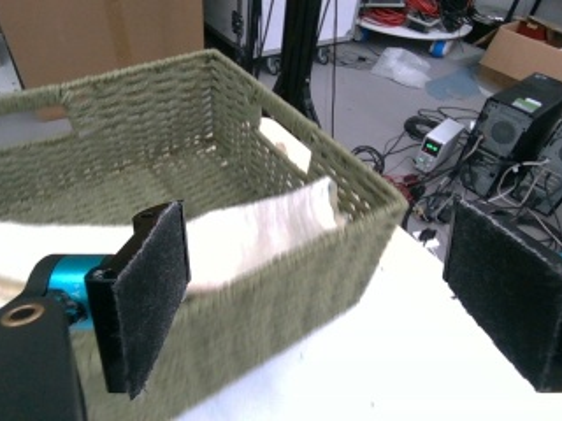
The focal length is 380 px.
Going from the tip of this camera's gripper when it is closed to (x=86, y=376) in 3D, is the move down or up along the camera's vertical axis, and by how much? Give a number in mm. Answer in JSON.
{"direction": "down", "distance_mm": 63}

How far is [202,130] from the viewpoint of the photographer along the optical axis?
1.427 feet

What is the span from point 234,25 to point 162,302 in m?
2.157

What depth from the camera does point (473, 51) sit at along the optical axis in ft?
8.595

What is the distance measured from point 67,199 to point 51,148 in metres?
0.054

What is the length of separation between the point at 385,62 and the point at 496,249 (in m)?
2.412

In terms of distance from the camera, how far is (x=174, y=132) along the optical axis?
41.5cm

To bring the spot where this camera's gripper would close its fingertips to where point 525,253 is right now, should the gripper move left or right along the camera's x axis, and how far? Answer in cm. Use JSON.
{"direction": "right", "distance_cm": 4.0}

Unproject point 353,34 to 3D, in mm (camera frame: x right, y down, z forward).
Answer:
(471, -1142, 2463)

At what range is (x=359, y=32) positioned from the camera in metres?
2.502

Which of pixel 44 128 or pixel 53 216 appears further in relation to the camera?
pixel 44 128

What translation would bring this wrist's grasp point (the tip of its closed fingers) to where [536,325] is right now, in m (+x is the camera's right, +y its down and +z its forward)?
(0.041, 0.016, -0.040)

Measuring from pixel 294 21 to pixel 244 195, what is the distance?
3.136 feet

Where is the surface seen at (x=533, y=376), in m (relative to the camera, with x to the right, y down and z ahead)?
(0.050, 0.033, 0.075)

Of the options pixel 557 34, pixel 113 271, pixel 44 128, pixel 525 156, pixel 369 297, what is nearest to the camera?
pixel 113 271

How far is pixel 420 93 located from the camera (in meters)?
2.109

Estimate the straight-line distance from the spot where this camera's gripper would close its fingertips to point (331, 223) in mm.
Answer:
137

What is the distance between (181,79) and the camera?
0.378m

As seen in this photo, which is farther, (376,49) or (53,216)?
(376,49)

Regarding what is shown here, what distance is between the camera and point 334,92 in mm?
2066

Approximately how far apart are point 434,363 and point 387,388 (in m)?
0.045

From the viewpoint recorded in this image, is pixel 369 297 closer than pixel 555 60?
Yes

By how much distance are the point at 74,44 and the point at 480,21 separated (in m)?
2.496

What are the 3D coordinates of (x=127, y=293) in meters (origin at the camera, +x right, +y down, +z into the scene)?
(-0.027, 0.015, 0.067)

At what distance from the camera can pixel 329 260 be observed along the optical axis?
0.738 ft

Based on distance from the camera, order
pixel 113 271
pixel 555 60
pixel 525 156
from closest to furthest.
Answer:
pixel 113 271 → pixel 525 156 → pixel 555 60

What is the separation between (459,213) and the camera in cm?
10.2
